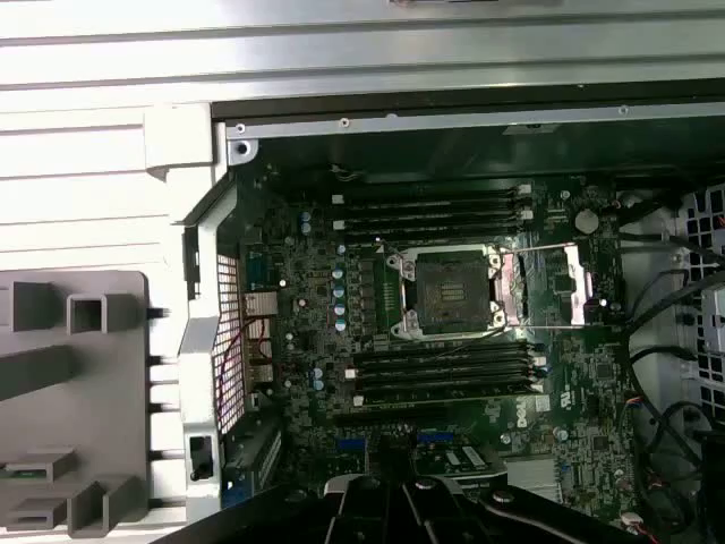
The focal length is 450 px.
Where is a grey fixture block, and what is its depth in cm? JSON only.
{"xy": [28, 371], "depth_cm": 32.6}
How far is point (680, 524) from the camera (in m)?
0.35
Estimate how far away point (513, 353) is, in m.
0.36
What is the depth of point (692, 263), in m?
0.37
